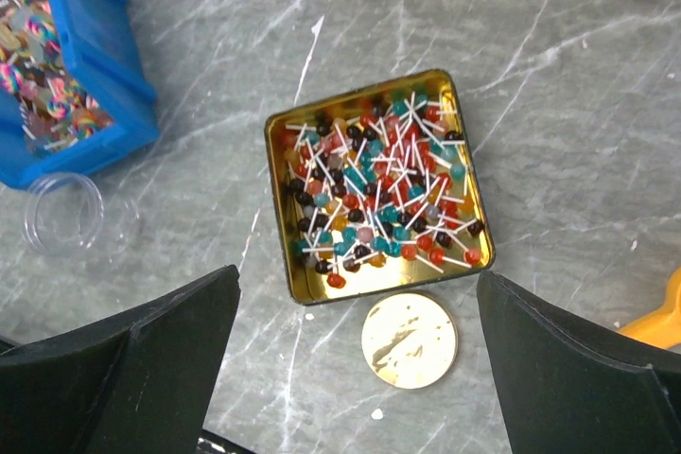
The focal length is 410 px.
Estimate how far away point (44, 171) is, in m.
0.408
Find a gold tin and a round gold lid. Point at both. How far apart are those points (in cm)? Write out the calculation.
Gold tin: pixel (306, 283), depth ≈ 37.4 cm
Round gold lid: pixel (410, 342), depth ≈ 35.7 cm
Difference across the image ≈ 10.5 cm
Depth difference = 37.4 - 35.7 = 1.7 cm
Distance = √(difference across the image² + depth difference²) = √(10.5² + 1.7²) = 10.6 cm
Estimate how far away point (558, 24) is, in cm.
38.0
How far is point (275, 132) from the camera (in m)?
0.378
